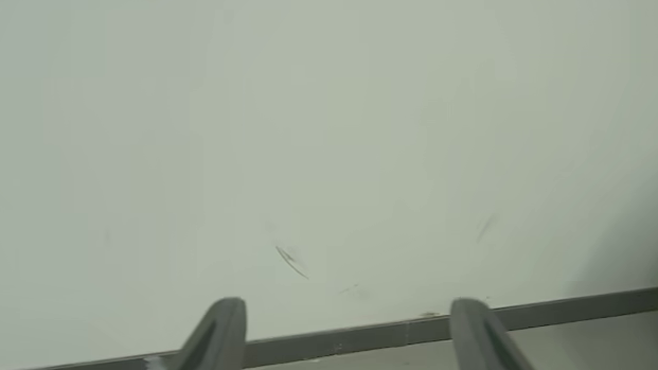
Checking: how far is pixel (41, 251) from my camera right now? 59.7 cm
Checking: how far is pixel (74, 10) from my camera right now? 48.8 cm
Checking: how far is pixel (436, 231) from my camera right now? 63.6 cm
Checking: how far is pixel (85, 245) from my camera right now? 59.8 cm
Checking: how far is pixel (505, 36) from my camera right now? 53.1 cm
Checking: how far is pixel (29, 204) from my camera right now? 56.9 cm
